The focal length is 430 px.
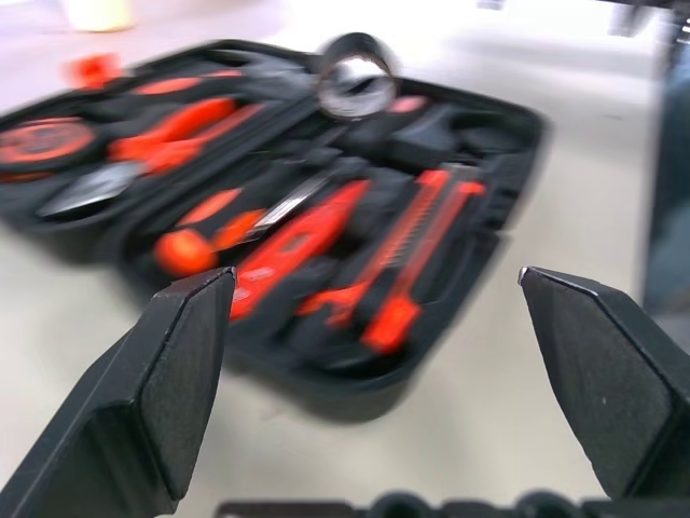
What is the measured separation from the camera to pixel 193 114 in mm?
262

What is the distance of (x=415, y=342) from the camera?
0.481 ft

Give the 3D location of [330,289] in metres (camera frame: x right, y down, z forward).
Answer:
(-0.006, 0.010, 0.168)

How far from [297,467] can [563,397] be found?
0.084m

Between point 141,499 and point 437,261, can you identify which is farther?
point 437,261

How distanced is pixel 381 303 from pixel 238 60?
0.887ft

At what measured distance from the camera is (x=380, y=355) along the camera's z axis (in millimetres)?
146

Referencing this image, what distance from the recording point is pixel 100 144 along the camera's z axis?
0.238m

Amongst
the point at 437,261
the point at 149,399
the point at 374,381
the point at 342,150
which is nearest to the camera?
the point at 149,399

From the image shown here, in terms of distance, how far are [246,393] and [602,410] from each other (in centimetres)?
11.4

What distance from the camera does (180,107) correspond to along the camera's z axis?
0.271 m

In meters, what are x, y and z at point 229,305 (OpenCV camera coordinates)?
(-0.028, 0.010, 0.103)

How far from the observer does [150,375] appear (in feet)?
0.202

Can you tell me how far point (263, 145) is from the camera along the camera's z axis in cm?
23.9

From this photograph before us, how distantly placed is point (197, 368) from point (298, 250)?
10.6 cm

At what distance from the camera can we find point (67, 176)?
21.8 cm

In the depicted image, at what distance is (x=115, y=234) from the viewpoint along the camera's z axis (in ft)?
0.598

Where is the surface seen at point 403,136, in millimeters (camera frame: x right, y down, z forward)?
(35, -76, 255)

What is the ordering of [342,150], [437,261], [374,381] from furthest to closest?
[342,150] → [437,261] → [374,381]

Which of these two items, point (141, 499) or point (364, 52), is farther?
point (364, 52)

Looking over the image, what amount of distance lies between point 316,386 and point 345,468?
2.7 centimetres

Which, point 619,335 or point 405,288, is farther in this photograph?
point 405,288

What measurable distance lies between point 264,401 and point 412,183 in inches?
5.17
